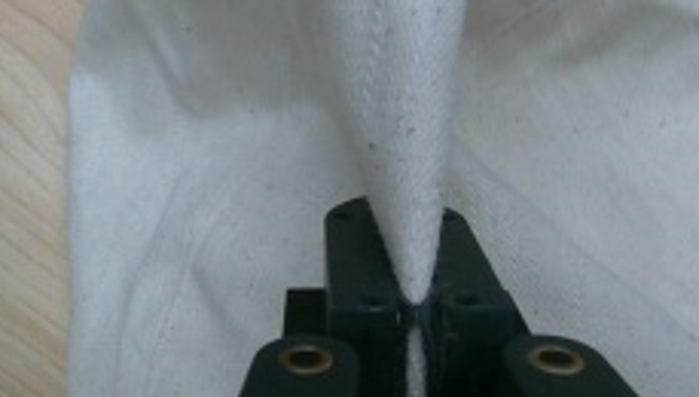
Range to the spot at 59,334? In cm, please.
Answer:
17.4
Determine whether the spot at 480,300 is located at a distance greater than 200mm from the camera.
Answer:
Nope.
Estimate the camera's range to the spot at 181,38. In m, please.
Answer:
0.185
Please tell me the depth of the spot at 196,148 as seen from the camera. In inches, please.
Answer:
7.4
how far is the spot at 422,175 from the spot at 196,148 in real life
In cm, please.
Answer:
10.8
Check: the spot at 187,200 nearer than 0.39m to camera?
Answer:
Yep.
